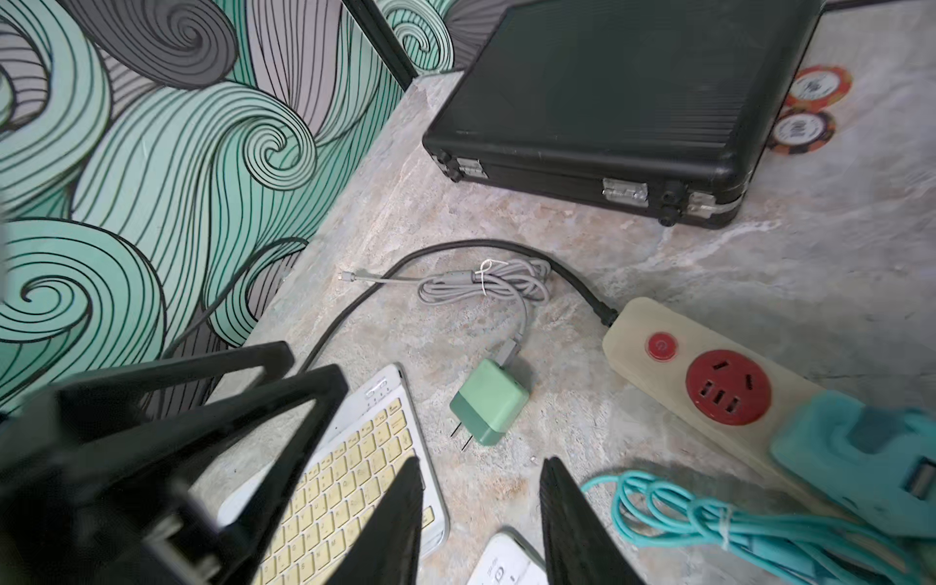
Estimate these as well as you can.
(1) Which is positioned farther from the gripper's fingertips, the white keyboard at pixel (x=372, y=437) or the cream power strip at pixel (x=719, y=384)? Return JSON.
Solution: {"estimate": "white keyboard"}
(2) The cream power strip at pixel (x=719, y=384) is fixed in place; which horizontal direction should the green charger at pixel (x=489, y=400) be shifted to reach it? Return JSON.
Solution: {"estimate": "right"}
